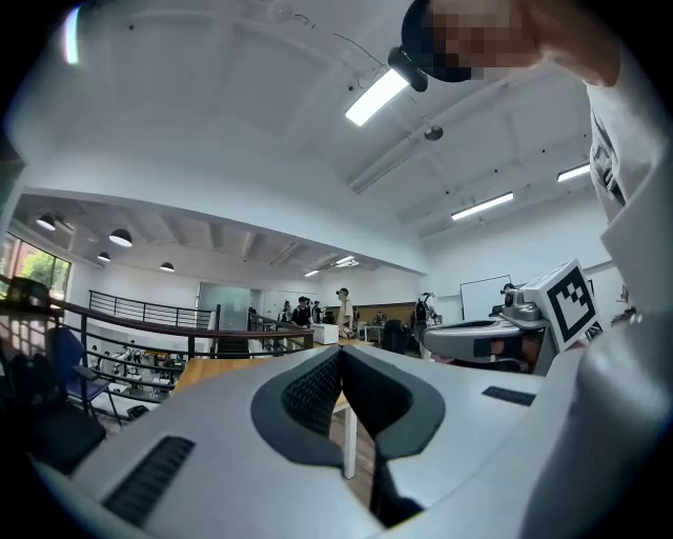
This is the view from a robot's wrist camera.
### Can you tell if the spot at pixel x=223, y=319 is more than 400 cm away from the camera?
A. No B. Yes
B

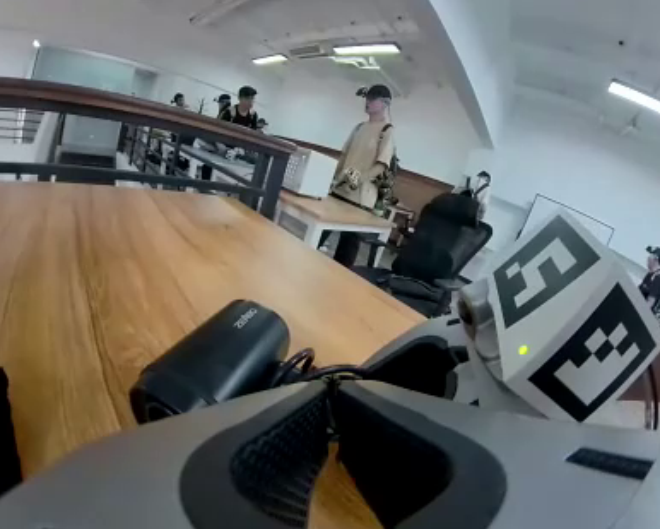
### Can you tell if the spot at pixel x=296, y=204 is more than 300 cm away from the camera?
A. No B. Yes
A

